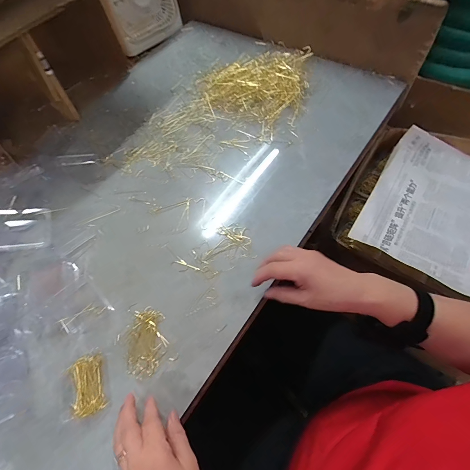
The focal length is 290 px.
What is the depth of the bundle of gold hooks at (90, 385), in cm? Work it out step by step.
Opposite edges: (85, 355), (90, 416)
Actual size ~ 8.0 cm
Size in pixels = sqrt((90 - 85)**2 + (416 - 355)**2) = 61 px
Depth = focal length * actual size / size in pixels = 290 * 8.0 / 61 = 38.0 cm
